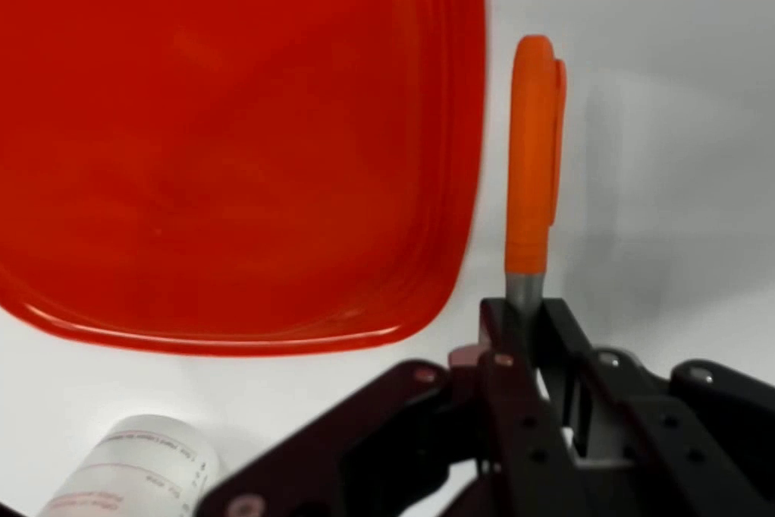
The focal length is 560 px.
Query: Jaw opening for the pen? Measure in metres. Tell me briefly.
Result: 0.014 m wide.
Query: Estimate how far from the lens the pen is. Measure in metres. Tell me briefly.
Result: Its depth is about 0.148 m.
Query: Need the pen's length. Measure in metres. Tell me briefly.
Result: Roughly 0.079 m.
